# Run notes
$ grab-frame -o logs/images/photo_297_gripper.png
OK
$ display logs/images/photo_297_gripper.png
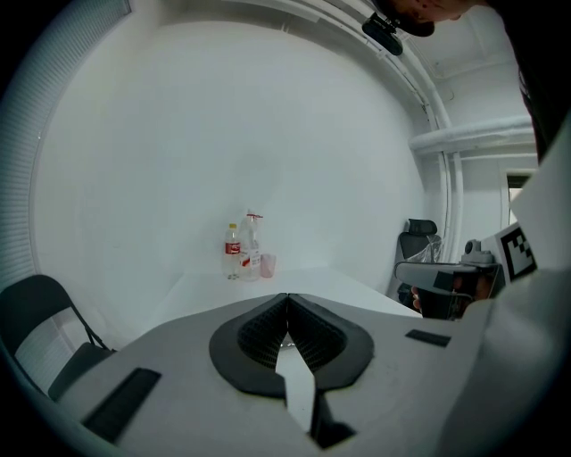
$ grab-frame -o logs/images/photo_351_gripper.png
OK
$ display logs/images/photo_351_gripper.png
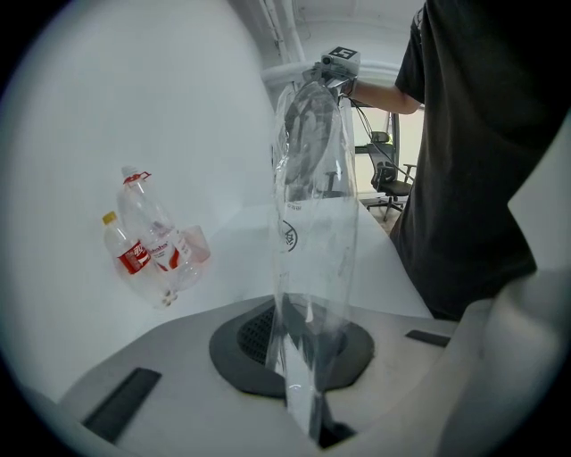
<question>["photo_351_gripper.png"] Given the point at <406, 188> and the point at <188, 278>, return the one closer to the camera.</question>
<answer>the point at <188, 278></answer>
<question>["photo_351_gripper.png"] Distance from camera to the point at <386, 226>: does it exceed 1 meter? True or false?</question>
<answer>true</answer>
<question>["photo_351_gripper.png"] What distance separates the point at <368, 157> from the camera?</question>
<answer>Approximately 2.153 meters.</answer>
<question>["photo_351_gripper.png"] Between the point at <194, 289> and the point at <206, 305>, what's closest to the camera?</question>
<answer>It looks like the point at <206, 305> is nearer.</answer>
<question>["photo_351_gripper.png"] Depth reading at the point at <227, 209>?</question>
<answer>Roughly 0.590 meters.</answer>
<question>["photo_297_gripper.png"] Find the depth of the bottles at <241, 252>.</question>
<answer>Somewhere near 0.549 meters.</answer>
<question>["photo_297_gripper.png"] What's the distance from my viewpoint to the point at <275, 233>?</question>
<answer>Estimated at 0.651 meters.</answer>
